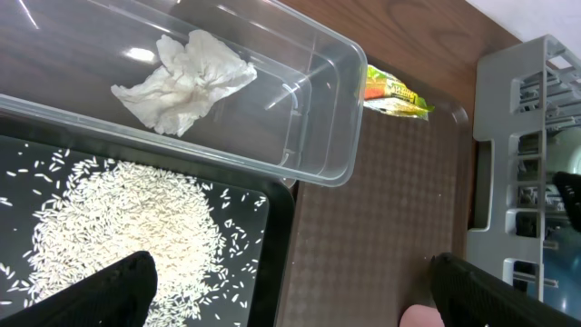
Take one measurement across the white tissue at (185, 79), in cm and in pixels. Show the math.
True size ≈ 10.2 cm
Edge pixels: (143, 122), (222, 43)
Size in the image = √((222 - 143)² + (122 - 43)²) = 112 px
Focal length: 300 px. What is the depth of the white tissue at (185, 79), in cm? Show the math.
Depth = focal length · true size / size in the image = 300 · 10.2 / 112 = 27.3 cm
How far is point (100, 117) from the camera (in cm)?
25.5
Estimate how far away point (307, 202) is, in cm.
34.4
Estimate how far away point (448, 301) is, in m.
0.088
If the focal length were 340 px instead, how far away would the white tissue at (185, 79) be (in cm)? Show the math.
Depth = focal length · true size / size in the image = 340 · 10.2 / 112 = 31.0 cm
